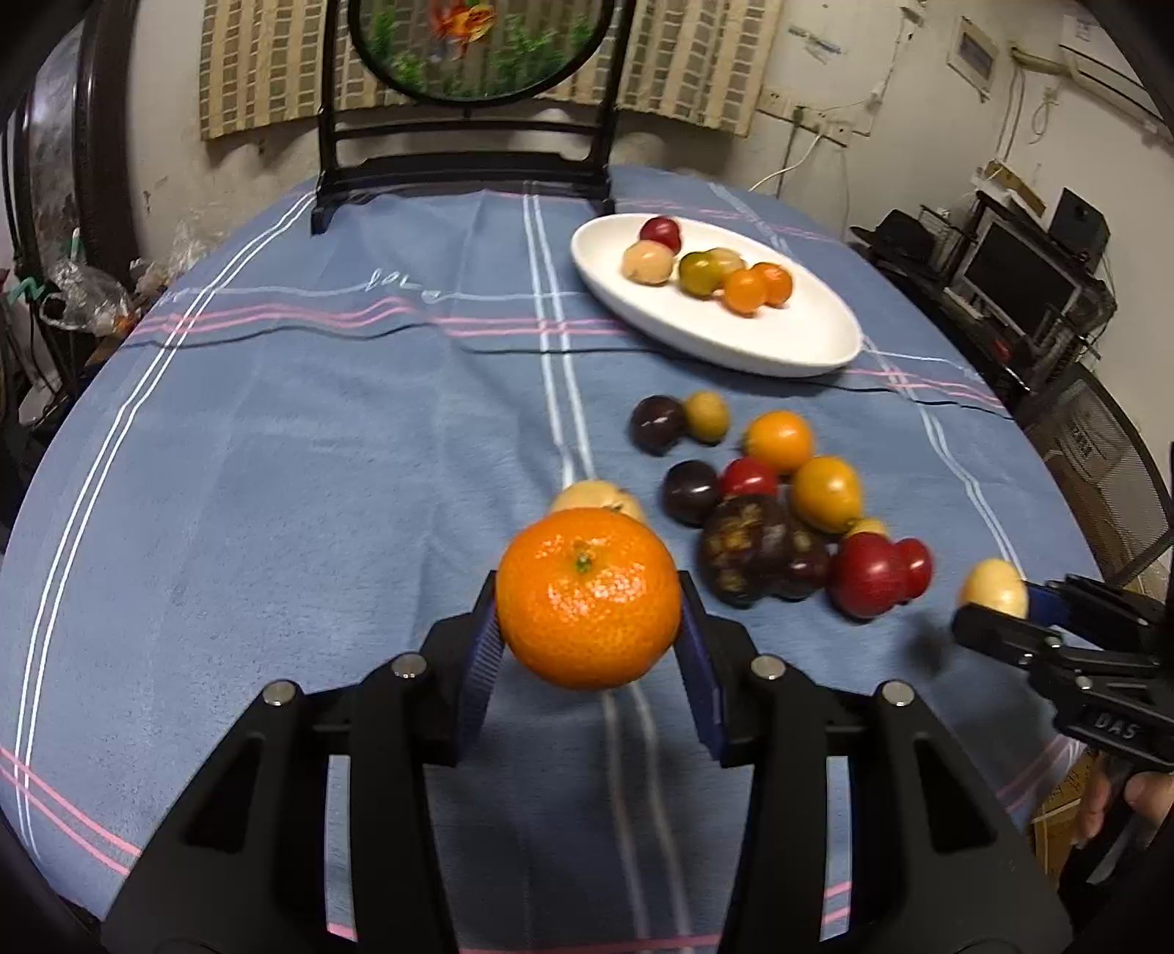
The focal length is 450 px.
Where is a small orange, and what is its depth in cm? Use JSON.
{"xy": [588, 591], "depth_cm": 9.5}
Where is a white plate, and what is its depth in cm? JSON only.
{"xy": [808, 336], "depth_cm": 34.8}
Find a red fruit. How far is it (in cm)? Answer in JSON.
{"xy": [870, 577], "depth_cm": 16.3}
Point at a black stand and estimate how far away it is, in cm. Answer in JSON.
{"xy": [385, 173], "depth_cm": 42.2}
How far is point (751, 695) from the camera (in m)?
0.072
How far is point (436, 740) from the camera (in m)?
0.062
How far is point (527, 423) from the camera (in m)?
0.229
